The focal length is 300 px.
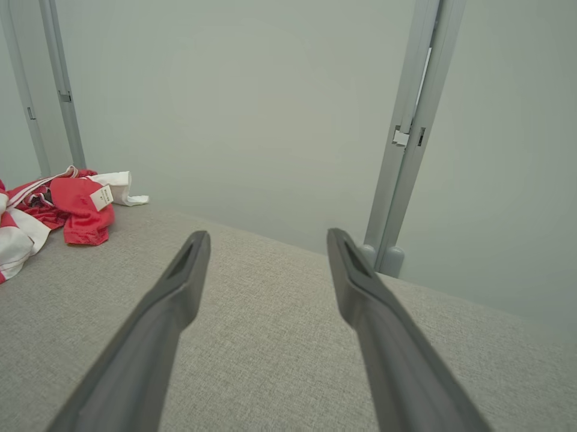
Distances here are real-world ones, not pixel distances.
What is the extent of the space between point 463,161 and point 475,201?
0.258 ft

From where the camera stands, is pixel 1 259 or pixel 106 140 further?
pixel 106 140

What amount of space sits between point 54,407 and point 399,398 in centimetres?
22.4

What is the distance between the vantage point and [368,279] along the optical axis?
8.3 centimetres

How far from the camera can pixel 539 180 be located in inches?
20.34

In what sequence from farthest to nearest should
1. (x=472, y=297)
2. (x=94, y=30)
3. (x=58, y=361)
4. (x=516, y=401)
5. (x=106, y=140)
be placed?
1. (x=106, y=140)
2. (x=94, y=30)
3. (x=472, y=297)
4. (x=516, y=401)
5. (x=58, y=361)

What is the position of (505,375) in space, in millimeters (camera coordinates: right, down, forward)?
(171, 127, 243)

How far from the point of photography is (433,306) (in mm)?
325

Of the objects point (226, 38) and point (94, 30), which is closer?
point (226, 38)

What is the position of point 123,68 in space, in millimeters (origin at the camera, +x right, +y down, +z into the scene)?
(-427, -387, 718)

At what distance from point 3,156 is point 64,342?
836 mm

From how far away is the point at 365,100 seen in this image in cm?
55.3

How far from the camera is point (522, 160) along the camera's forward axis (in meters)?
0.516

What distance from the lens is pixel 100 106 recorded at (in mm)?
794

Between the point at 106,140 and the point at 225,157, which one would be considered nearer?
the point at 225,157

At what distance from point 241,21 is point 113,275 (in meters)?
0.542

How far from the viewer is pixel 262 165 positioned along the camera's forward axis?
2.221 feet

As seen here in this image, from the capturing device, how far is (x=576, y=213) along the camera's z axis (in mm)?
515

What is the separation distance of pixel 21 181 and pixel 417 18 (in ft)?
3.456

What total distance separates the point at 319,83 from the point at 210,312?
0.478 m

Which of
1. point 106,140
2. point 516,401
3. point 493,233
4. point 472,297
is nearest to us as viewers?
point 516,401

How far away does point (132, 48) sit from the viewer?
2.244 feet

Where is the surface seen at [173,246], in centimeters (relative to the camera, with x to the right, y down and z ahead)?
(-14.2, 3.8, 35.4)
